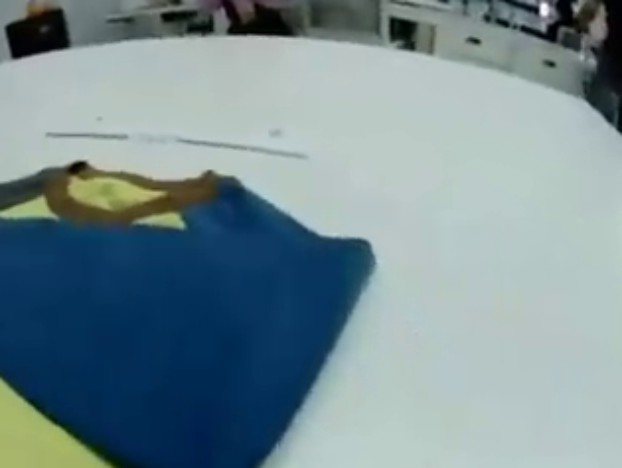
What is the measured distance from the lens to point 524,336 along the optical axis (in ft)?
0.576

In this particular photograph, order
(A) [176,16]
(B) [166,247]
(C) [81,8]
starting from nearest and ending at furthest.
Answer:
(B) [166,247] → (C) [81,8] → (A) [176,16]

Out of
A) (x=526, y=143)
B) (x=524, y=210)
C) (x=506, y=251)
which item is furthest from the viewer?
(x=526, y=143)

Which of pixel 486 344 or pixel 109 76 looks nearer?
pixel 486 344

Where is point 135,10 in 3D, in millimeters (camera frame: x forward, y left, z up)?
(2155, 965, 1421)

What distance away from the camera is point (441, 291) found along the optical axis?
19.8 cm

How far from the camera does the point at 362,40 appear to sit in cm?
197.3

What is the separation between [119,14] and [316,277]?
8.826 feet

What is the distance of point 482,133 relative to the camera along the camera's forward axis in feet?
1.287

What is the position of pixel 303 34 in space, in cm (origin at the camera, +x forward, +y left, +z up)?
(206.2, -1.2, 106.2)

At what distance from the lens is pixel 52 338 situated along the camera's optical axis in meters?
0.151

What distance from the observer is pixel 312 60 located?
62.2 cm

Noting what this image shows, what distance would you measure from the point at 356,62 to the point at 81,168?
18.51 inches

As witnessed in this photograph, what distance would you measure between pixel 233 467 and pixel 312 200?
17.4 cm

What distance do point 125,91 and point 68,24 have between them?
2423 mm

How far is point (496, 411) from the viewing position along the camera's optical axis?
14.3 cm

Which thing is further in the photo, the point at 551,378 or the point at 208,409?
the point at 551,378

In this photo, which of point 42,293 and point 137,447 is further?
point 42,293

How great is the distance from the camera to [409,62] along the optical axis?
2.172 feet

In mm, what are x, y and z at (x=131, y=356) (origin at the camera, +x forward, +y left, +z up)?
(148, 69, -48)

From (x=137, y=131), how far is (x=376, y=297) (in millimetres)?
284

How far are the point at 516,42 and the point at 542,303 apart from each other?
2140 mm

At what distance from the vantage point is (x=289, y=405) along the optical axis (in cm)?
13.5
